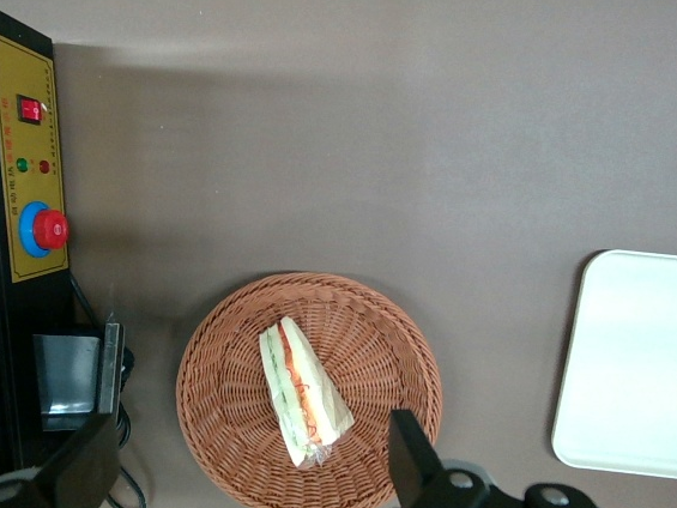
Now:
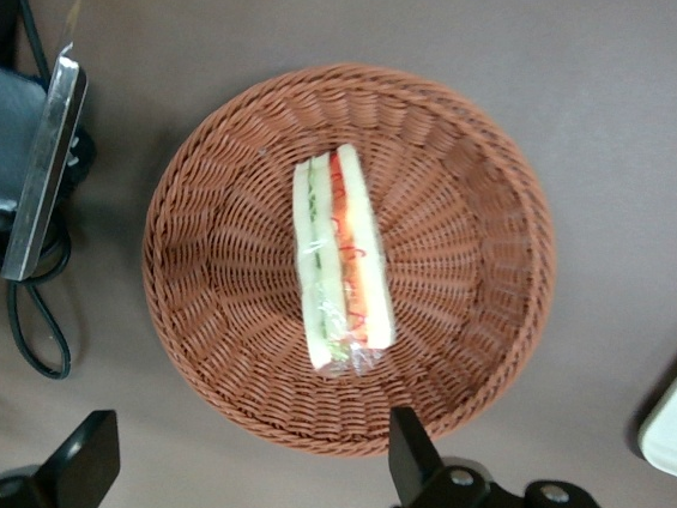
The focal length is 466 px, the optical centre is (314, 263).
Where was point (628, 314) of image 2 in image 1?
[508, 365]
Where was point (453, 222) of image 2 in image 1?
[368, 341]
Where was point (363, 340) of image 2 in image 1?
[318, 441]
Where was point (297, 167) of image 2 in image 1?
[260, 336]
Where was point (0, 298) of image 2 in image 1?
hidden
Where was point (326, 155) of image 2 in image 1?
[275, 325]
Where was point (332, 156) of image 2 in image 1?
[279, 325]
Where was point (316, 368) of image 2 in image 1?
[297, 465]
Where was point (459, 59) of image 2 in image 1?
[340, 243]
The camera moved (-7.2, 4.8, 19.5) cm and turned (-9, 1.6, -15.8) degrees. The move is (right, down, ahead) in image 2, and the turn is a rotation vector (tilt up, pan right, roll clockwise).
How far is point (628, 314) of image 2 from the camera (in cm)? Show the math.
Match in image 1: (508, 365)
Lens distortion: small
Without the rotation = (508, 365) rotated by (9, -1.6, 15.8) degrees = (464, 335)
Parallax in x = 464 - 628 = -164 px
Pixels from centre = 464 - 314 = 150 px
Depth = (focal length * move right - pixels from centre * move ahead) / parallax = (466 * (-7.2) - 150 * 19.5) / (-164) = (-3355.2 - 2925) / (-164) = -6280.2 / (-164) = 38.3 cm
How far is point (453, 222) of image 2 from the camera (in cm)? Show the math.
Match in image 1: (368, 341)
Lens distortion: small
Without the rotation = (368, 341) rotated by (9, -1.6, 15.8) degrees = (341, 278)
Parallax in x = 341 - 453 = -112 px
Pixels from centre = 341 - 314 = 27 px
Depth = (focal length * move right - pixels from centre * move ahead) / parallax = (466 * (-7.2) - 27 * 19.5) / (-112) = (-3355.2 - 526.5) / (-112) = -3881.7 / (-112) = 34.7 cm
